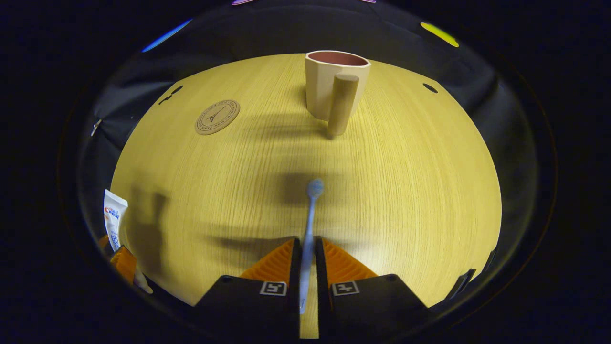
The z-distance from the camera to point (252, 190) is 162 millimeters.
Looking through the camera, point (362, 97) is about 223 millimeters away.
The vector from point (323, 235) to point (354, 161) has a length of 100 millimeters.
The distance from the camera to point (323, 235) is 142 millimeters.
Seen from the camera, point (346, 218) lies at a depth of 148 millimeters.
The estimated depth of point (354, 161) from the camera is 173 millimeters.
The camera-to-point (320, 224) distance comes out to 147 millimeters.
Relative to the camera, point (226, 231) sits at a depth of 143 millimeters.
